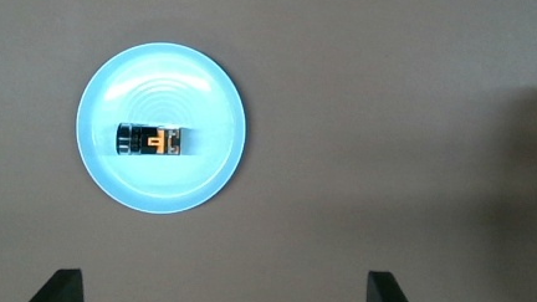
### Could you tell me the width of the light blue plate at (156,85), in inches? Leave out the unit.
7.4

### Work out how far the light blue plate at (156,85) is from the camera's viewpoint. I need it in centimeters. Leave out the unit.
53.6

